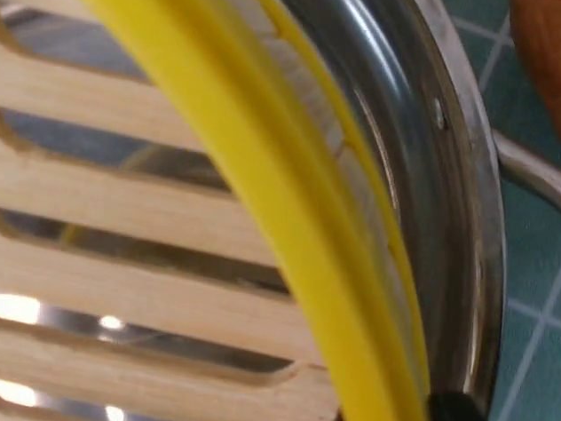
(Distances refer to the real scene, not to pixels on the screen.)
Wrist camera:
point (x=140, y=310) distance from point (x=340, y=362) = 2.5 in
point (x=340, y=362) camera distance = 2.9 in
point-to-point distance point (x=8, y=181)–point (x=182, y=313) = 1.3 in
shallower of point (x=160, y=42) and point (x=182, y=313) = Point (x=160, y=42)
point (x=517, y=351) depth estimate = 9.9 in
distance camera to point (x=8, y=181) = 5.1 in
